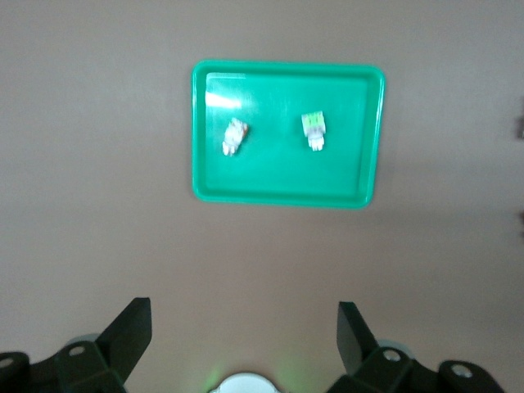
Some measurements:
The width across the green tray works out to 13.3 inches.
